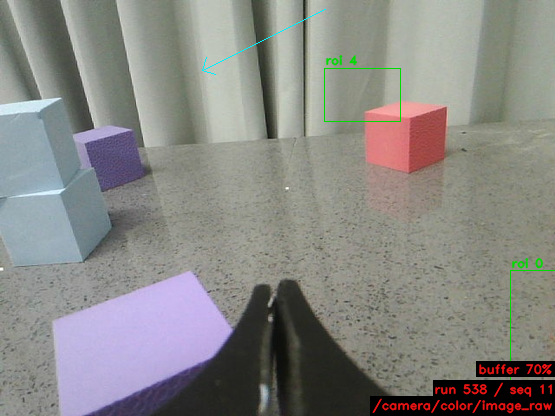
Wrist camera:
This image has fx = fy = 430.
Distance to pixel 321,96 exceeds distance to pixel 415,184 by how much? 7.3 inches
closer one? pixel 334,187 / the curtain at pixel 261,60 pixel 334,187
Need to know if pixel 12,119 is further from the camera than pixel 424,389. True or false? true
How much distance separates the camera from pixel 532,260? 11.2 inches
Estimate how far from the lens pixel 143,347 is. 6.3 inches
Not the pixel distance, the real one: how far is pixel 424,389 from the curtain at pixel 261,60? 20.2 inches
